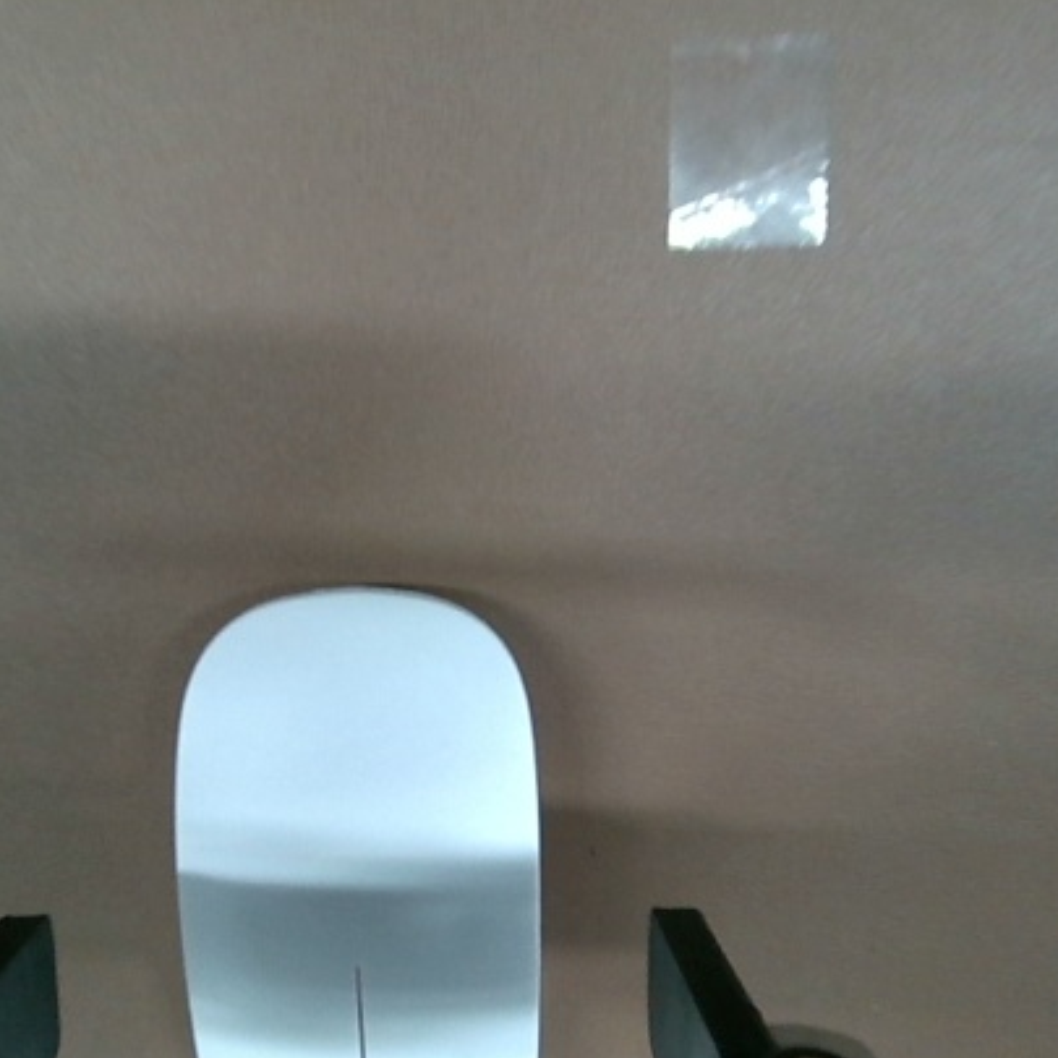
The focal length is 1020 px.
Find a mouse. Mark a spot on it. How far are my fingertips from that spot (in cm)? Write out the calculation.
Where the fingertips would meet: pixel (357, 932), depth: about 16.4 cm
Mouse: pixel (356, 787), depth: about 16.4 cm
Ahead = object depth - fingertip depth = 16.4 - 16.4 = 0.0 cm
Right of the fingertips: about 0.0 cm
Down from the fingertips: about -2.4 cm
Total distance = sqrt(ahead^2 + right^2 + down^2) = sqrt(0.0^2 + 0.0^2 + (-2.4)^2) = 2.4 cm
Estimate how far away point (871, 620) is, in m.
0.167
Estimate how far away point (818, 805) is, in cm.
17.4
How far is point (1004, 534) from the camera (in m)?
0.163
